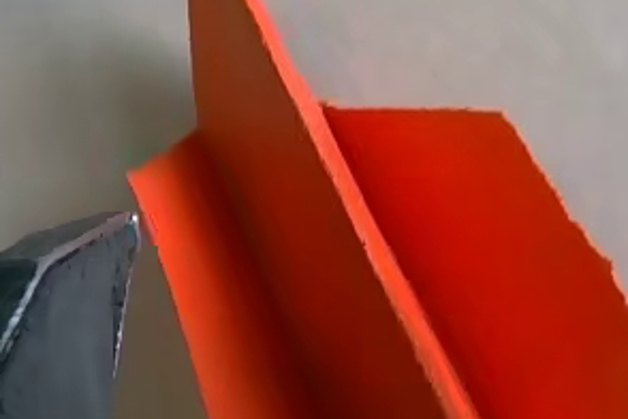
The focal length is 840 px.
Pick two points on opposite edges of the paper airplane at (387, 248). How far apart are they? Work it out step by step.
Real size ≈ 6.4 cm
Edge pixels: (201, 383), (525, 150)
Apparent size = √((525 − 201)² + (383 − 150)²) = 399 px
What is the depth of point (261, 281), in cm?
14.9
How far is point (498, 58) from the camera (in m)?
0.200
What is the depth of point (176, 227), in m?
0.154
